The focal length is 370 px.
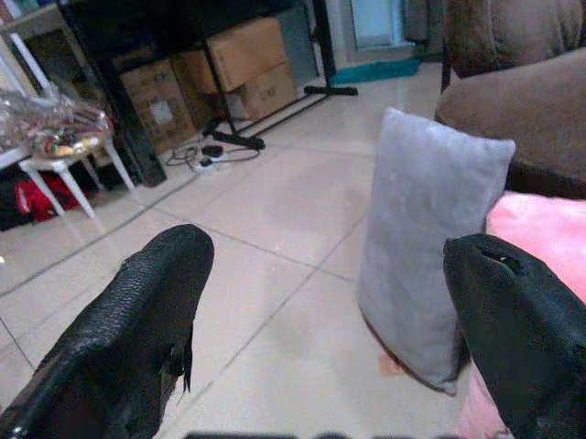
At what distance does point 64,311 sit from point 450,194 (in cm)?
102.5

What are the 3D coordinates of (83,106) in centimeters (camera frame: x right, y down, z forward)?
(-76.9, -40.0, 132.4)

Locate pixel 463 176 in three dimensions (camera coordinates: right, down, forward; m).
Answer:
(0.203, -0.051, 0.461)

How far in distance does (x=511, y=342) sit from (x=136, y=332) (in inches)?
2.73

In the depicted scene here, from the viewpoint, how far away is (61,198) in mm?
1501

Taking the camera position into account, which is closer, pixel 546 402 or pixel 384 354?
pixel 546 402

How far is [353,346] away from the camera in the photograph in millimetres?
732

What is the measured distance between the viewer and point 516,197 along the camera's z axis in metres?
0.46

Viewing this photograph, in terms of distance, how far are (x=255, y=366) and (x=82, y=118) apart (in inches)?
43.43

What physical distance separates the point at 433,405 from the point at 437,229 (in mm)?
313

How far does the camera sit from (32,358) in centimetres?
89.2

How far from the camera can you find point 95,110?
1.35 meters

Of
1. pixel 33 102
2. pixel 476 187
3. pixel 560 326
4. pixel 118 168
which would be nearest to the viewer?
pixel 560 326

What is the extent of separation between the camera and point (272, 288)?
0.90m

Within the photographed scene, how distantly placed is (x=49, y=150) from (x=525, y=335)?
1.53 meters

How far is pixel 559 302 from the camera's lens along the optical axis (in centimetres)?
6.5

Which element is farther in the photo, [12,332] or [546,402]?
[12,332]

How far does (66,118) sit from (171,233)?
4.792 ft

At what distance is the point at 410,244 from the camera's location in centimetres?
54.6

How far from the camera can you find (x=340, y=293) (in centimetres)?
84.8

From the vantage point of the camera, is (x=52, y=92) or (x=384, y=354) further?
(x=52, y=92)

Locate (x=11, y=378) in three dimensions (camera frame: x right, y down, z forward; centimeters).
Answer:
(-66.6, 37.0, 86.0)

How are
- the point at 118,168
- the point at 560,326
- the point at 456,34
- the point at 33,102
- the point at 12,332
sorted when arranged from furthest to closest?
the point at 118,168 → the point at 33,102 → the point at 12,332 → the point at 456,34 → the point at 560,326
